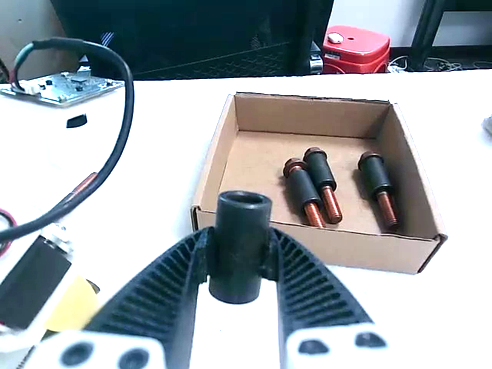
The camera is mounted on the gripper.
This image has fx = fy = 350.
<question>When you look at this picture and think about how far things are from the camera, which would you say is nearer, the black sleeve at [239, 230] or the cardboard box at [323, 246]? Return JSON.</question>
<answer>{"estimate": "black sleeve"}</answer>
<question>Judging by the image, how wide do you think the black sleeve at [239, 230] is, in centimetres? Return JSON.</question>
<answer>{"estimate_cm": 2.1}</answer>
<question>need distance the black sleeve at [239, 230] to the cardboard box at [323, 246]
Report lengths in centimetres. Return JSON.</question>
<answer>{"estimate_cm": 11.9}</answer>
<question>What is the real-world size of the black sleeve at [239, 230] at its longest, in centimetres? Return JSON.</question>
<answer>{"estimate_cm": 4.1}</answer>
